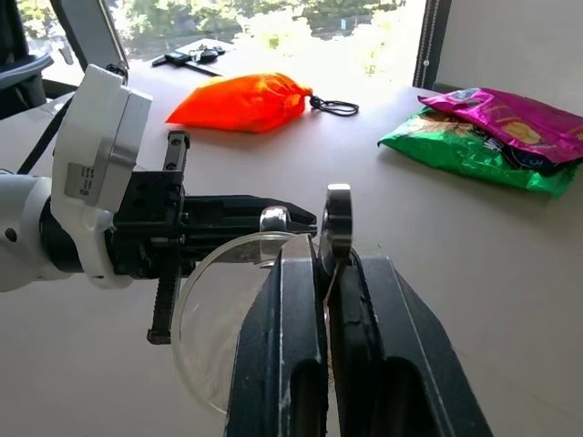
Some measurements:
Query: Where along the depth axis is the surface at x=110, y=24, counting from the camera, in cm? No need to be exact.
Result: About 96cm from the camera.
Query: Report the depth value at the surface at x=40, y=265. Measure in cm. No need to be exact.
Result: Roughly 19cm.
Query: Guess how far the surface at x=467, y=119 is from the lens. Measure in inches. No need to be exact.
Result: Its depth is about 17in.
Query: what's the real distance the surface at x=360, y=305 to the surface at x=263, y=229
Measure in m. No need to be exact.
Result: About 0.11m, straight-line.
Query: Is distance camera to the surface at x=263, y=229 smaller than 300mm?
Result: Yes
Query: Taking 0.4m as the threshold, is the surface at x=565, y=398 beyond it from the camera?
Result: No
